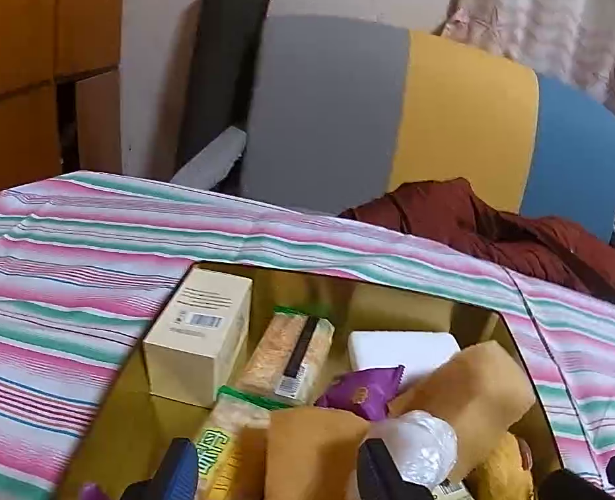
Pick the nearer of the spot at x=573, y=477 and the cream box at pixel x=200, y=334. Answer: the spot at x=573, y=477
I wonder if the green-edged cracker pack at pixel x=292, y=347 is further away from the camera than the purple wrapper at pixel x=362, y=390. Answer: yes
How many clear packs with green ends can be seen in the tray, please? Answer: Two packs.
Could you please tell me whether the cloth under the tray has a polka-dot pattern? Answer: No, the cloth under the tray has a striped pattern.
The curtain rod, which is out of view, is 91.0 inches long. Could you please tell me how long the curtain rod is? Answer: The curtain rod is 91.0 inches long.
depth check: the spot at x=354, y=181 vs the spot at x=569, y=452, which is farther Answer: the spot at x=354, y=181
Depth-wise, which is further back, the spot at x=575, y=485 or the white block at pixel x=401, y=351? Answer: the white block at pixel x=401, y=351
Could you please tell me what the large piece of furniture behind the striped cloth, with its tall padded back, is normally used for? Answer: Sitting or resting on.
